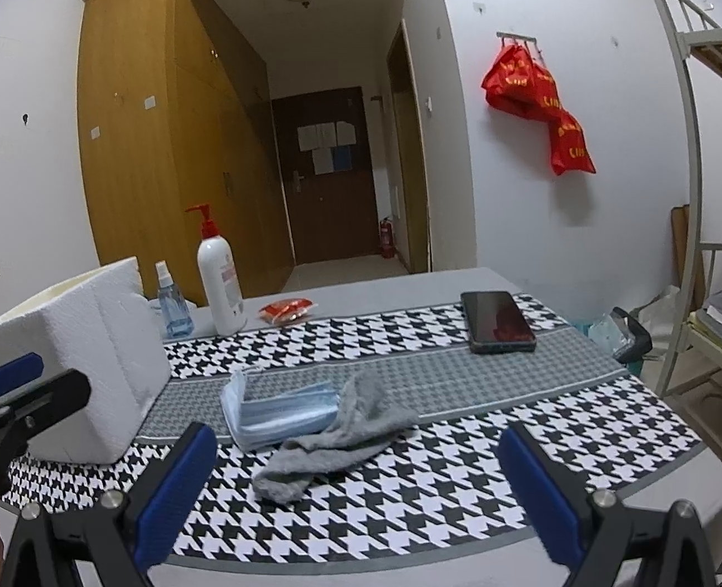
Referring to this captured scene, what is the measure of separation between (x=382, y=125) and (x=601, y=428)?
3.818 m

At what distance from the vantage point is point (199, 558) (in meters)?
0.148

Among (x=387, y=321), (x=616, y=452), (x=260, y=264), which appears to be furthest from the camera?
(x=260, y=264)

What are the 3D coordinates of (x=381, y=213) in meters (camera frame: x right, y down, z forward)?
(0.243, -0.940, 3.920)

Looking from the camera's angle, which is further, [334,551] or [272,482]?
[272,482]

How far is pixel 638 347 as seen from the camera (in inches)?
43.68

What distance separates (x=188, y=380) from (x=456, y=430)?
1.029ft

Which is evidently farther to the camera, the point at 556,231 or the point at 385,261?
the point at 385,261

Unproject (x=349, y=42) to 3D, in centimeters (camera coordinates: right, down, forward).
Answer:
(-11.4, -282.1, 304.0)

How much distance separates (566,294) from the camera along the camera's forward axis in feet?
4.766

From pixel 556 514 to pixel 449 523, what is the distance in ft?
0.448

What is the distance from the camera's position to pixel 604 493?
0.057 metres

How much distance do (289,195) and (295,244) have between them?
1.945ft

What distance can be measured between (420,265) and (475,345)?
263.1cm

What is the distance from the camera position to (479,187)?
1294mm

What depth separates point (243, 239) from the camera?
2.239 meters

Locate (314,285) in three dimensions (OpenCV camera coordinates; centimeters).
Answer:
(-43.8, -8.1, 320.9)

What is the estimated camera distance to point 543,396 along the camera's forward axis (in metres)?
0.266

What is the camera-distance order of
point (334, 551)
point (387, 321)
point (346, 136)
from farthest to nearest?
1. point (346, 136)
2. point (387, 321)
3. point (334, 551)

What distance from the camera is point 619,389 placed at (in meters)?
0.249

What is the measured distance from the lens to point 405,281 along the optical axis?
610 millimetres

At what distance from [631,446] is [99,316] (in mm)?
475

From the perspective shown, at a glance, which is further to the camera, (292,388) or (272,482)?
(292,388)
